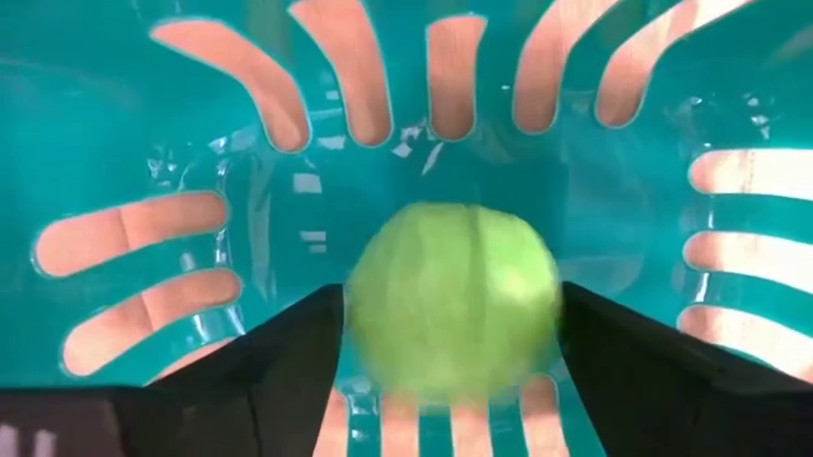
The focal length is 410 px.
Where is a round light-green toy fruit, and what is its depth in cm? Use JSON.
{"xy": [452, 286], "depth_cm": 9.7}
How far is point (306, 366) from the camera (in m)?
0.079
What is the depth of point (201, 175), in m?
0.139
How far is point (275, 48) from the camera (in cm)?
12.8
